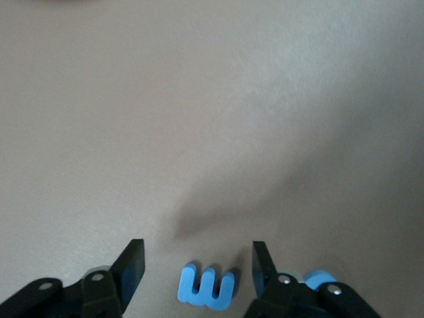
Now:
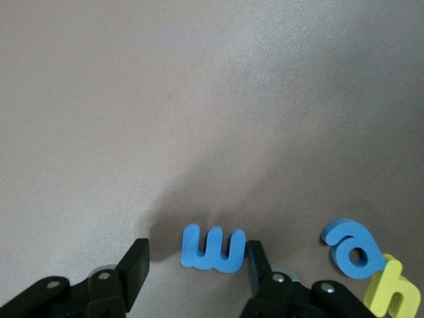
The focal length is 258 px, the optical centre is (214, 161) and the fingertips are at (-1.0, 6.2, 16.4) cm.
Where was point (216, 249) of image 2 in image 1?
[208, 288]
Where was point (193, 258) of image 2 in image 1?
[188, 294]
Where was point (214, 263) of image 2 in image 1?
[206, 300]
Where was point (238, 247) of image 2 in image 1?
[228, 287]
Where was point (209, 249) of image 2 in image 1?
[202, 288]
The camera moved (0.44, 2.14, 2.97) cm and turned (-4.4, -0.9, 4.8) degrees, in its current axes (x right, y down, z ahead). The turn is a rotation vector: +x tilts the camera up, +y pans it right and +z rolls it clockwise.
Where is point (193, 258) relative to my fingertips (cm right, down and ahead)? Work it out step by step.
In image 1: (188, 294)
Lens distortion: small, but the shift is too small to rely on once the turn is undone
Depth ≈ 14.9 cm
Right of the camera = (x − centre x) × depth / focal length = (193 − 214) × 14.9 / 258 = -1.2 cm
Down from the camera = (y − centre y) × depth / focal length = (258 − 161) × 14.9 / 258 = 5.6 cm
Offset = (right, down, depth) − fingertips = (-1.2, 5.6, 14.9) − (-1.0, 6.2, 16.4) = (-0.2, -0.6, -1.5) cm
Would the fingertips close on that exact spot? yes
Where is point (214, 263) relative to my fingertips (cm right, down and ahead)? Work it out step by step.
In image 1: (206, 300)
Lens distortion: small, but the shift is too small to rely on once the turn is undone
Depth ≈ 14.8 cm
Right of the camera = (x − centre x) × depth / focal length = (214 − 214) × 14.8 / 258 = 0.0 cm
Down from the camera = (y − centre y) × depth / focal length = (263 − 161) × 14.8 / 258 = 5.9 cm
Offset = (right, down, depth) − fingertips = (0.0, 5.9, 14.8) − (-1.0, 6.2, 16.4) = (1.0, -0.3, -1.6) cm
Would the fingertips close on that exact spot? yes
